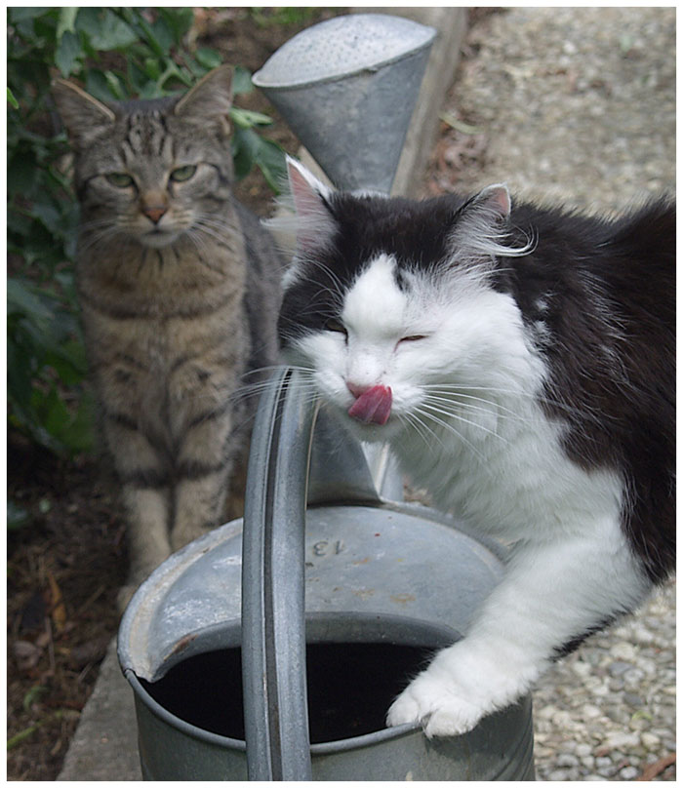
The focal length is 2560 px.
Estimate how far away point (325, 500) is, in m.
1.297
